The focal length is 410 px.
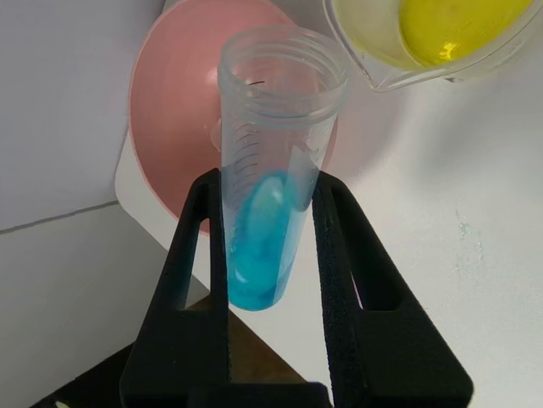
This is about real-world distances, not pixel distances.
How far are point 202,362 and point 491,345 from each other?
0.264m

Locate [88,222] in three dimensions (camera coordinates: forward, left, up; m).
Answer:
(0.432, 0.201, -0.020)

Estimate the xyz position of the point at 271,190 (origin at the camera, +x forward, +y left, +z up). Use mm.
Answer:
(116, 0, 4)

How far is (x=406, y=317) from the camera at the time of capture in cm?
7.9

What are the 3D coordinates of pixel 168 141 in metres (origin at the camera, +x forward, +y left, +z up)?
(0.304, 0.079, 0.047)

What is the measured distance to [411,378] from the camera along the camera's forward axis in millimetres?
68

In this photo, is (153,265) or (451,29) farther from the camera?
(153,265)

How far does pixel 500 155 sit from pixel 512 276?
0.074 meters

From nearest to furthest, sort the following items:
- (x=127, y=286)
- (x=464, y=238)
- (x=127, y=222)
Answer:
(x=464, y=238)
(x=127, y=222)
(x=127, y=286)

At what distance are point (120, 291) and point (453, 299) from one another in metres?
0.470

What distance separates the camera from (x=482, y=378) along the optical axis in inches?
11.17

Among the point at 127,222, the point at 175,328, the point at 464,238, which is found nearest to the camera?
the point at 175,328

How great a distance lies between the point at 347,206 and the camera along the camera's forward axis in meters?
0.111

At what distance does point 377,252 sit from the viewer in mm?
95

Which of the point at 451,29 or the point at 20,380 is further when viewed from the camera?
the point at 20,380

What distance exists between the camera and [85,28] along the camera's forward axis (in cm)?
29.5

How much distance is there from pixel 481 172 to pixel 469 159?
0.010m

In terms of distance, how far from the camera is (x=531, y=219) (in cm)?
25.0

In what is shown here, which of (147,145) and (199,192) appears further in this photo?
(147,145)

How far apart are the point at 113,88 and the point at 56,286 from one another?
9.85 inches

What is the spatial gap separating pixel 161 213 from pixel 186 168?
11.4cm

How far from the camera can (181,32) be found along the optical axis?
266 millimetres

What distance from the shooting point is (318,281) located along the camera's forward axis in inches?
13.24
